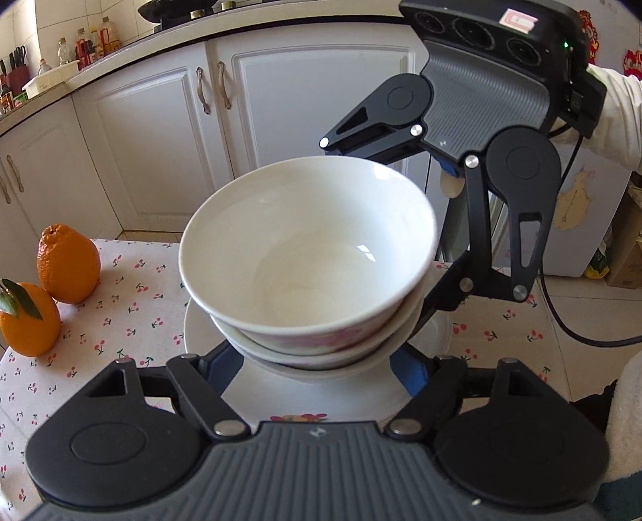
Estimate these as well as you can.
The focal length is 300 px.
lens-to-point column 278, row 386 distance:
19 cm
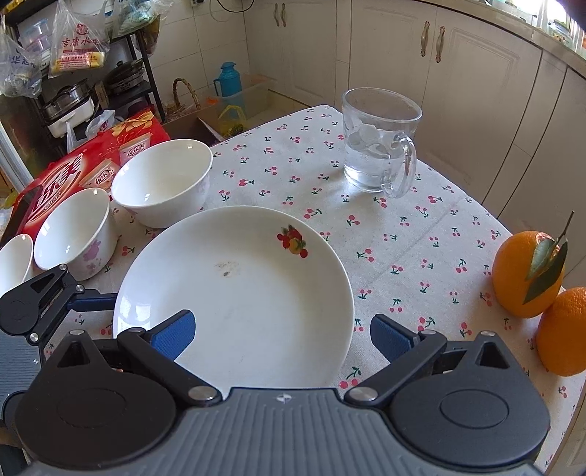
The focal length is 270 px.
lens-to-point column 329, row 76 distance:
109 cm
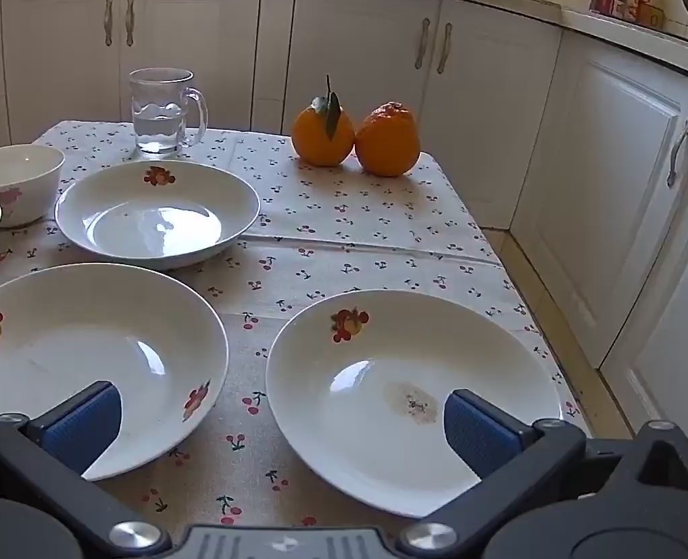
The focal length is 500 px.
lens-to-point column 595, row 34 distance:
100 cm
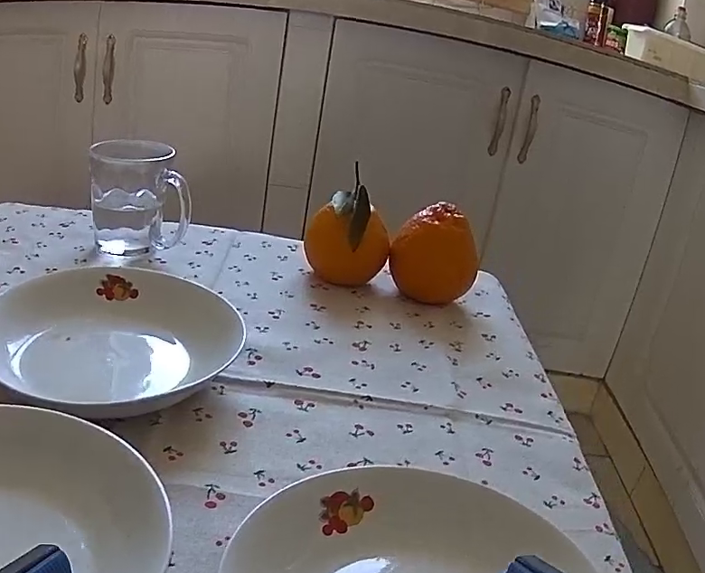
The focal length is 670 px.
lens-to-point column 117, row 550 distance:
27 cm
